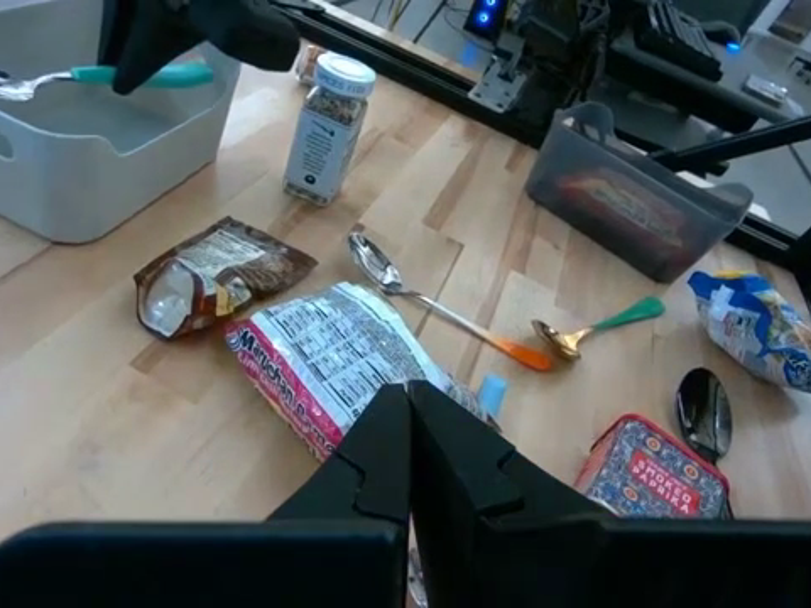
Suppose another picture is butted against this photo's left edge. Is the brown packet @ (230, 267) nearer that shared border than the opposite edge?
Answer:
yes
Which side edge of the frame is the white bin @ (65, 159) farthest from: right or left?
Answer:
right
